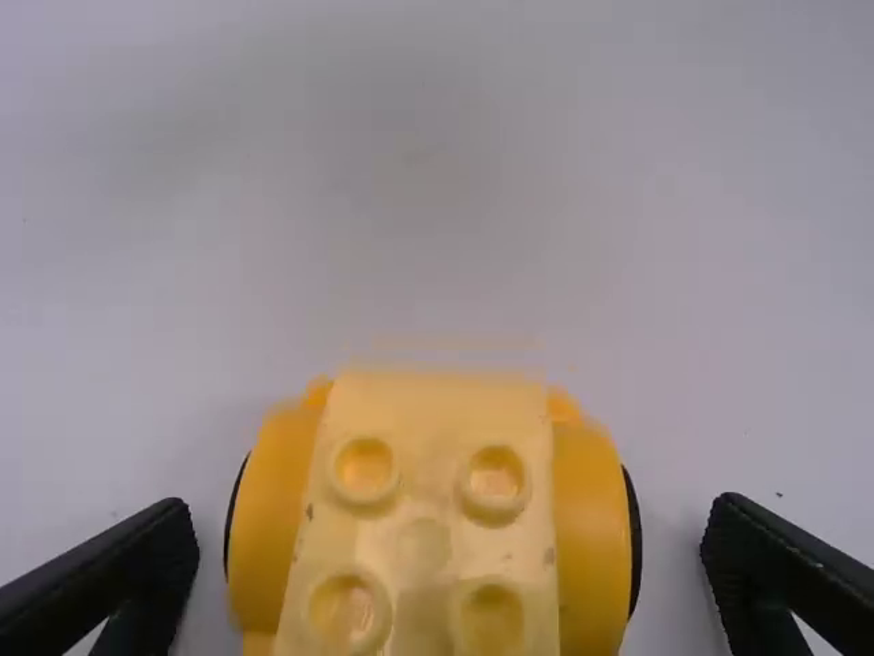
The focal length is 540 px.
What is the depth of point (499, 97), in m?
0.177
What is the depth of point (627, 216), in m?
0.148
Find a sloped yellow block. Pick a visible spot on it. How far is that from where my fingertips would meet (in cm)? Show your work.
Where the fingertips would meet: at (451, 526), depth ≈ 9.5 cm
Sloped yellow block: at (424, 556), depth ≈ 6.3 cm
Ahead = object depth − fingertip depth = 6.3 − 9.5 = -3.2 cm
Right of the fingertips ≈ -0.3 cm
Down from the fingertips ≈ -0.8 cm
Total distance = √(ahead² + right² + down²) = √((-3.2)² + (-0.3)² + (-0.8)²) = 3.3 cm
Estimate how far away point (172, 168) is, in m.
0.155
